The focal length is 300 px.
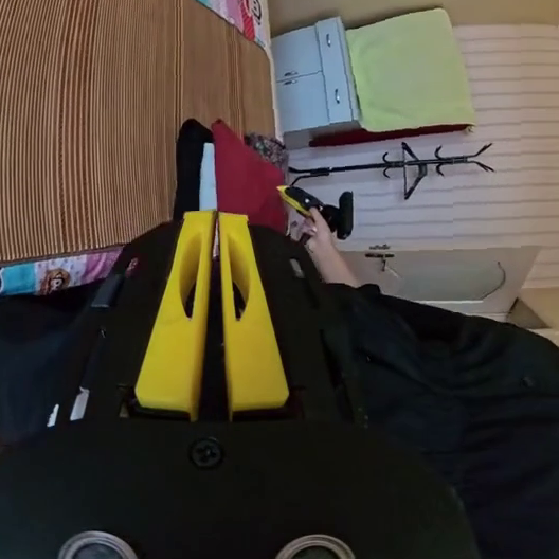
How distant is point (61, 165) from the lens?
0.418m

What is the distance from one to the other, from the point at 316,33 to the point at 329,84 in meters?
0.469

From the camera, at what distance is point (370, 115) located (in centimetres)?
205.7

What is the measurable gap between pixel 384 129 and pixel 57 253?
7.618 ft

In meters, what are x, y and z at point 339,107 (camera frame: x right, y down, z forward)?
(0.489, -1.228, 1.945)

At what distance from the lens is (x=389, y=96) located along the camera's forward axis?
195.5 centimetres

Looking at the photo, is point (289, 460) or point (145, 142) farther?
point (145, 142)

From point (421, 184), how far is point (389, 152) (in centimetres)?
38.2

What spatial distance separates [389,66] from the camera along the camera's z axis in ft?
6.136

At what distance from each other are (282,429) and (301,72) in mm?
2473

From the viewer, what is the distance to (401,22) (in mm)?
1712

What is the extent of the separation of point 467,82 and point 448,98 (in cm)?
22.4

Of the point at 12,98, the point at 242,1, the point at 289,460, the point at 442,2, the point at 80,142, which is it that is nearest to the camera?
the point at 289,460

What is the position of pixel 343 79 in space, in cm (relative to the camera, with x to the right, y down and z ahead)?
(54.1, -143.3, 187.7)

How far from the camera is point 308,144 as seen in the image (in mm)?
2386

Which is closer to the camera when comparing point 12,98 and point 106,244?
point 12,98

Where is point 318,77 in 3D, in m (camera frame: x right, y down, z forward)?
(0.356, -1.488, 1.918)

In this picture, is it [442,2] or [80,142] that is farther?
[442,2]

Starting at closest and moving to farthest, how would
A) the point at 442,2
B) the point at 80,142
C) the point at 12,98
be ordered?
the point at 12,98, the point at 80,142, the point at 442,2

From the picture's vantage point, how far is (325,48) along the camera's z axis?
1838mm

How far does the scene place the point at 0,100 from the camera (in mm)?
274

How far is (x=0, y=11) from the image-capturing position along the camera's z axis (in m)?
0.204

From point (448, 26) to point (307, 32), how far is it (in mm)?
1163
